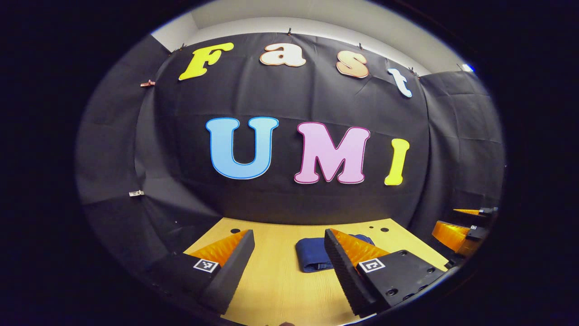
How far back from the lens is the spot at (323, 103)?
64.0 cm

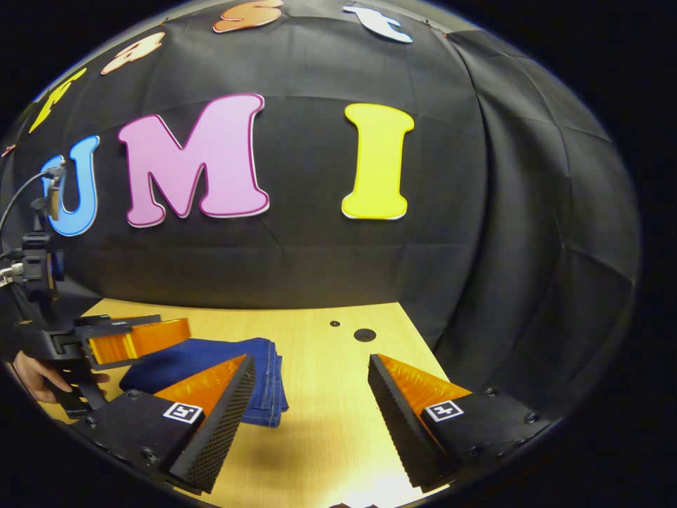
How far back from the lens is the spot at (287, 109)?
36.5 cm

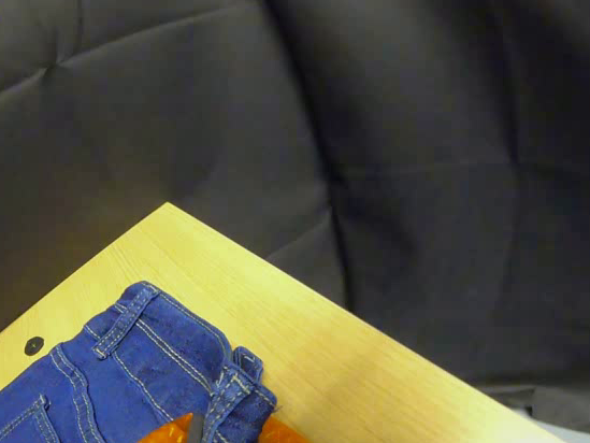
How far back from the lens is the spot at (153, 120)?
37.4 cm

